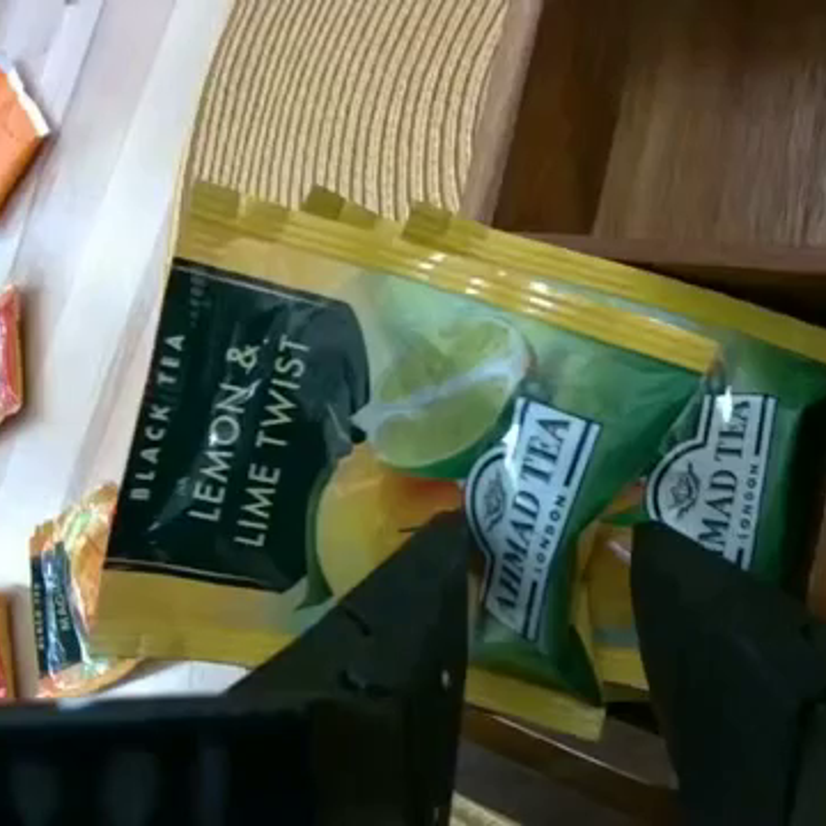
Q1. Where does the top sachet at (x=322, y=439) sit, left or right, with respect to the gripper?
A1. left

